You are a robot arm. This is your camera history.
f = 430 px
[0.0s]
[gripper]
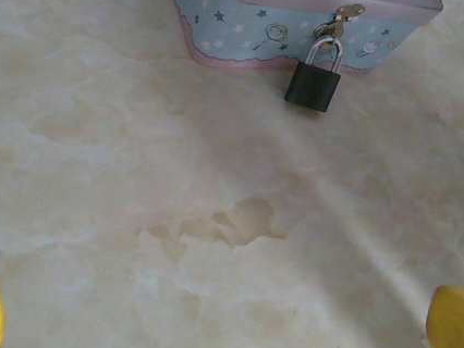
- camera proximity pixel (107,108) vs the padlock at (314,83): pixel (107,108)
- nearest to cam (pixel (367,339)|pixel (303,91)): pixel (367,339)
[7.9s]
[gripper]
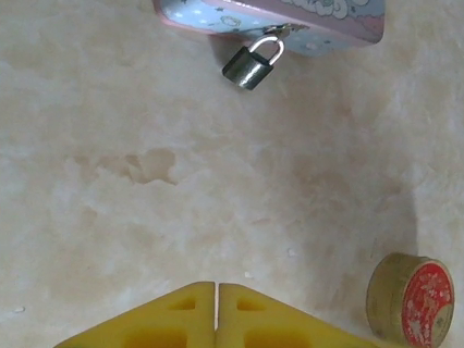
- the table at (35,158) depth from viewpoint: 270 mm
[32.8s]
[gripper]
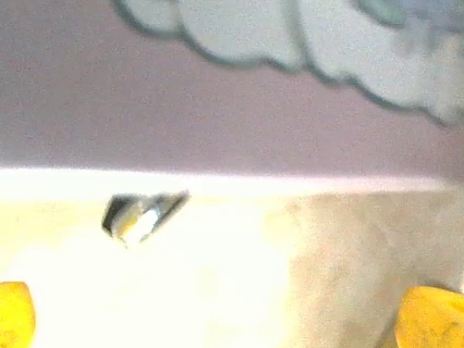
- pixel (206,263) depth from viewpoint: 141 mm
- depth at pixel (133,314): 128 mm
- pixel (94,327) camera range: 121 mm
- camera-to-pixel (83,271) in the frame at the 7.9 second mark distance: 291 mm
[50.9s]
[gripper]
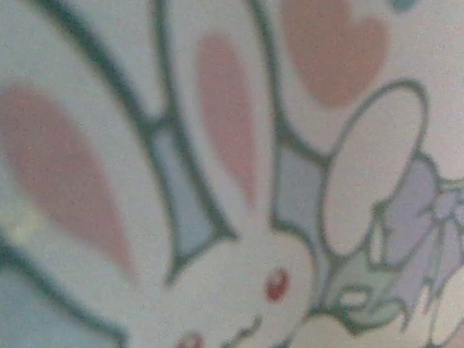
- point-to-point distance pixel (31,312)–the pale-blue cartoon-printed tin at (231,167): 54 mm
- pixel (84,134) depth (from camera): 81 mm
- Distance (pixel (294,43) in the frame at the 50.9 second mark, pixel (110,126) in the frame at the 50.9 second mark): 48 mm
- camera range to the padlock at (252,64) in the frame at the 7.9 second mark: 336 mm
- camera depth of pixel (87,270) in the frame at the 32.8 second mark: 114 mm
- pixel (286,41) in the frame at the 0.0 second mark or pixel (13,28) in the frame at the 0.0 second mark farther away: pixel (286,41) in the frame at the 0.0 second mark
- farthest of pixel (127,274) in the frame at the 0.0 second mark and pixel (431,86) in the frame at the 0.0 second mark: pixel (431,86) in the frame at the 0.0 second mark
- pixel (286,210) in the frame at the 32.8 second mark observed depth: 159 mm
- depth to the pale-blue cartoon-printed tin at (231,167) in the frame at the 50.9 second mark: 104 mm
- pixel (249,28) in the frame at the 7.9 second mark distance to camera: 322 mm
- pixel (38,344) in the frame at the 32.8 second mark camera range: 112 mm
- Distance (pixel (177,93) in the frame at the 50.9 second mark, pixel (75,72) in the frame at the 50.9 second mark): 22 mm
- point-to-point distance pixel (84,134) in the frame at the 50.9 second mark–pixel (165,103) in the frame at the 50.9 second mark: 18 mm
